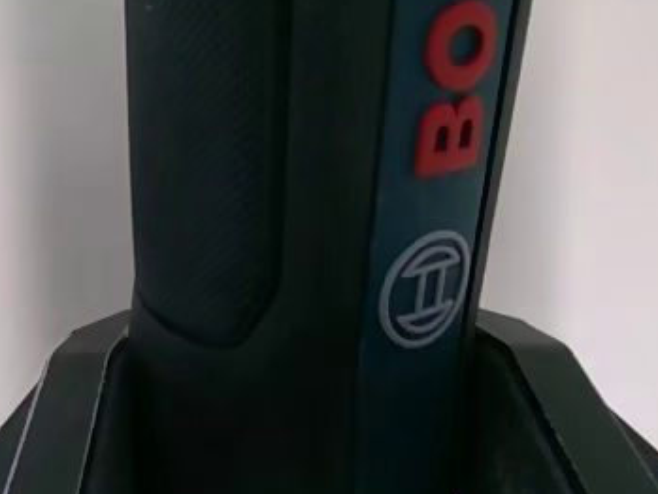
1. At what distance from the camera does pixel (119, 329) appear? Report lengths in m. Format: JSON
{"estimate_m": 0.083}
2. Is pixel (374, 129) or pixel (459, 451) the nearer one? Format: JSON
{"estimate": "pixel (374, 129)"}
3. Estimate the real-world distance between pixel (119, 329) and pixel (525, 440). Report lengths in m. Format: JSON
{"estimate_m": 0.045}
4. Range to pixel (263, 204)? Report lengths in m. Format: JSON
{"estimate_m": 0.064}
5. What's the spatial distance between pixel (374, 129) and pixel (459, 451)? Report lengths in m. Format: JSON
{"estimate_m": 0.042}
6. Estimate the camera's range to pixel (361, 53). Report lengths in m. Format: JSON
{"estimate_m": 0.060}
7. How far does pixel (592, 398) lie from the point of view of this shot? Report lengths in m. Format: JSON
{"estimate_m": 0.073}
